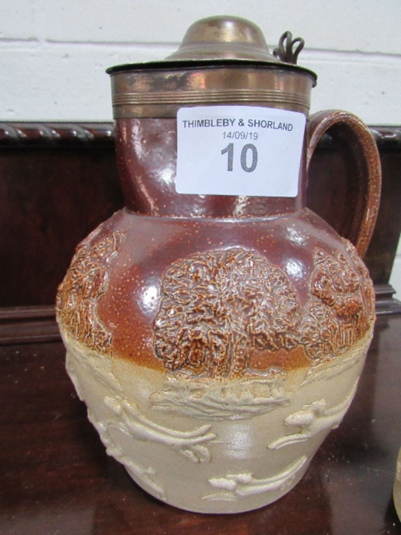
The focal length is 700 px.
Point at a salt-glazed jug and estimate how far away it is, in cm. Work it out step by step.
Position in the image: (221, 275)
Edges: (206, 511), (232, 20)
Size in pixels = sqrt((232 - 206)**2 + (511 - 20)**2) = 492 px
Real size ~ 24.1 cm
Depth = focal length * real size / size in pixels = 700 * 24.1 / 492 = 34.3 cm
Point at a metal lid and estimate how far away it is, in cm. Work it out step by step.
Position in the image: (225, 47)
Edges: (106, 72), (303, 43)
Size in pixels = sqrt((303 - 106)**2 + (72 - 43)**2) = 199 px
Real size ~ 10.1 cm
Depth = focal length * real size / size in pixels = 700 * 10.1 / 199 = 35.5 cm
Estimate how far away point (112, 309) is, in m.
0.337
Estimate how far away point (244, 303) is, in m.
0.326
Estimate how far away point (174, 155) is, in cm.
34.4
